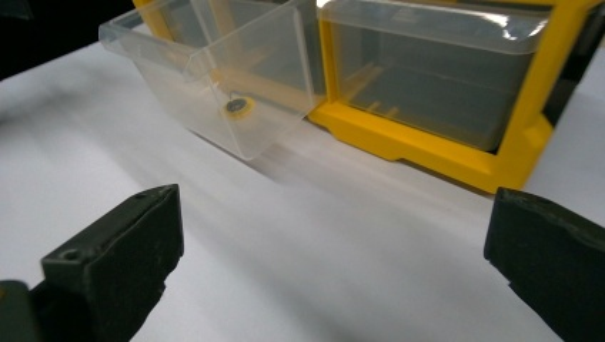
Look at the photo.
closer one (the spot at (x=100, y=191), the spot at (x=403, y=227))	The spot at (x=403, y=227)
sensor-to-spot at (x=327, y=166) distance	22.7 cm
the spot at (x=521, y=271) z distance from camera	7.7 cm
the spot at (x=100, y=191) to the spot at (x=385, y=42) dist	24.3 cm
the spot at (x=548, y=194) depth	17.9 cm
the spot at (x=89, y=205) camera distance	24.3 cm
